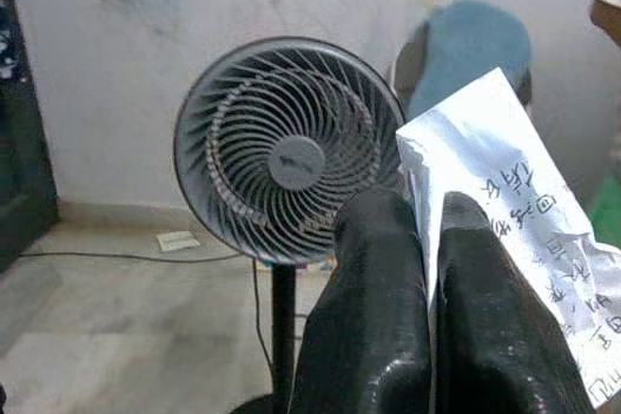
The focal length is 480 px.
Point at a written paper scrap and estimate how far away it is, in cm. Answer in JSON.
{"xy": [537, 248], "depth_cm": 11.0}
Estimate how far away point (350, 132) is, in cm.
52.7
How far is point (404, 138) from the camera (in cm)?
10.1
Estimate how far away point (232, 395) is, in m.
0.979
